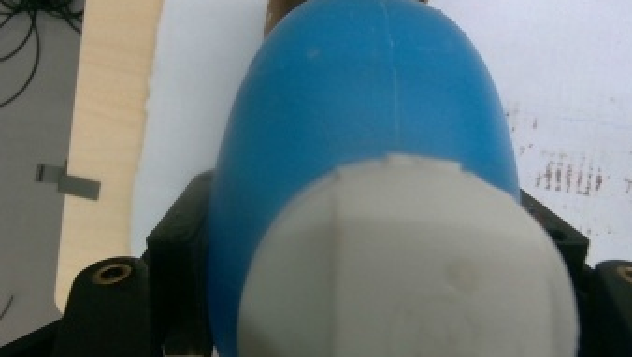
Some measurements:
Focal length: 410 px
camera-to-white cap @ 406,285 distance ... 6.0 cm
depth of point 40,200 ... 109.9 cm
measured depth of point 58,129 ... 108.2 cm
